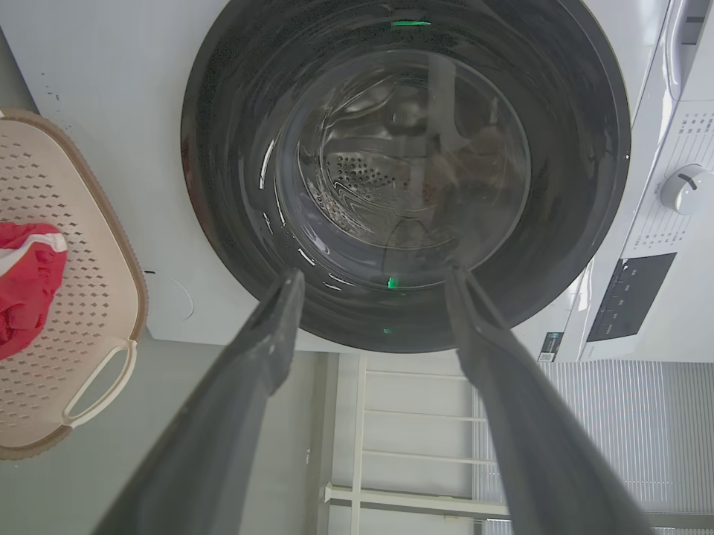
The distance between the camera and the point at (x=389, y=172) comes out to 19.1 inches.
Between the point at (x=354, y=79) and the point at (x=199, y=310), the one that comes first in depth is the point at (x=354, y=79).
The 3D distance between the point at (x=389, y=172) and the point at (x=441, y=73) comes to 5.5 inches.
The point at (x=411, y=166) lies at roughly 18.6 inches from the camera.
The camera is separated from the point at (x=441, y=73) by 15.2 inches.
